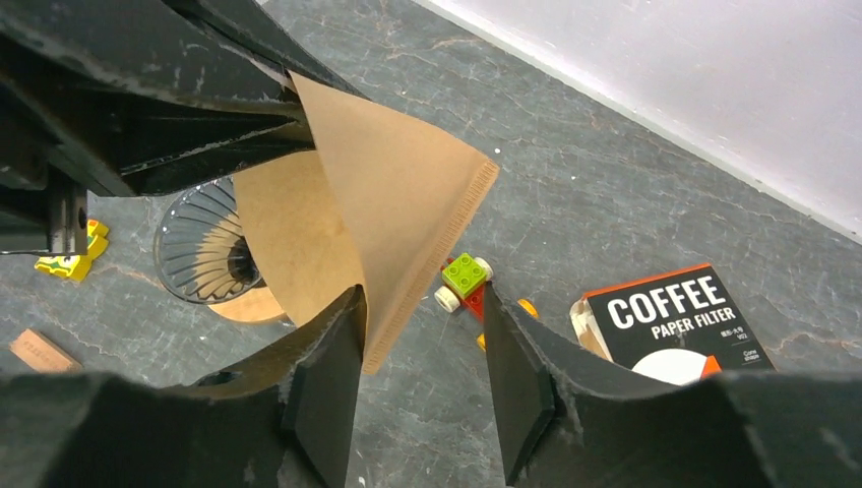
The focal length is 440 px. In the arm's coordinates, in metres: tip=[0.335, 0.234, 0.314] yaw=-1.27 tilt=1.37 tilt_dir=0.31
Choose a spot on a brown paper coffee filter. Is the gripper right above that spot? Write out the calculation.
Brown paper coffee filter: pixel (420, 177)
Going straight down, the gripper lands at: (438, 409)
Gap right in the image ≈ -0.001 m
Gap up in the image ≈ 0.040 m
Image right, in the arm's axes = (cos(yaw), sin(yaw)) = (cos(-1.27), sin(-1.27)) = (0.296, -0.955)
Image up, in the arm's axes = (-sin(yaw), cos(yaw)) = (0.955, 0.296)
Move = gap right * image right + gap up * image up = -0.001 * (0.296, -0.955) + 0.040 * (0.955, 0.296) = (0.038, 0.013) m
Goal = tip + move = (0.335, 0.234) + (0.038, 0.013) = (0.373, 0.247) m
Distance to move = sqrt(0.038^2 + 0.013^2) = 0.040 m
Lined up (within 0.02 m)? 0.040 >= 0.02, so no
